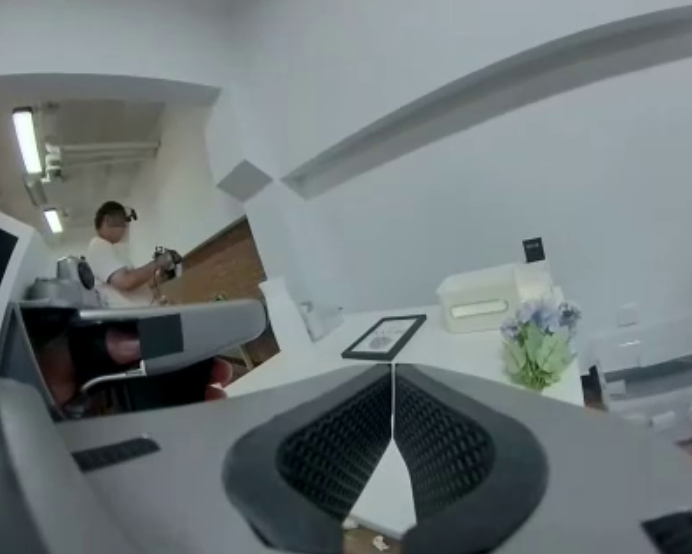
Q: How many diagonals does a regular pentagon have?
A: A regular pentagon has five diagonals.
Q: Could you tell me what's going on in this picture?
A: A gripper with dark textured fingers is over a white table holding a framed picture, a pale box and some flowers, while a person stands in the background at the left.
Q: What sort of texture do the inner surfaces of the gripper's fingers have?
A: A bumpy, grid-like texture
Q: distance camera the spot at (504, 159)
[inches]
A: 33.4 in
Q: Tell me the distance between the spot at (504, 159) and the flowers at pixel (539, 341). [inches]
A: 33.1 in
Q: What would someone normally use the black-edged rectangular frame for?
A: Displaying a picture or print
